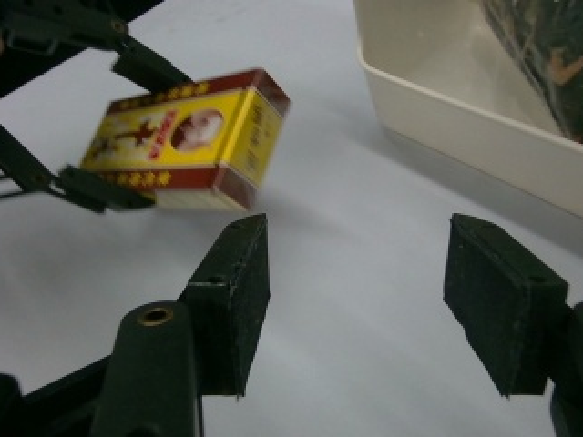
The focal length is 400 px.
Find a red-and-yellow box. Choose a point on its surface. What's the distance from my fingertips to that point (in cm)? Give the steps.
Where the fingertips would meet: at (356, 241), depth ≈ 11.2 cm
Red-and-yellow box: at (183, 146), depth ≈ 17.3 cm
Forward = object depth − fingertip depth = 17.3 − 11.2 = 6.1 cm
Right of the fingertips ≈ -7.1 cm
Down from the fingertips ≈ -3.8 cm
Total distance = √(forward² + right² + down²) = √(6.1² + (-7.1)² + (-3.8)²) = 10.1 cm
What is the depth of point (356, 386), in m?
0.166
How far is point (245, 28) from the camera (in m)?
0.381
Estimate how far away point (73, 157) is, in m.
0.314
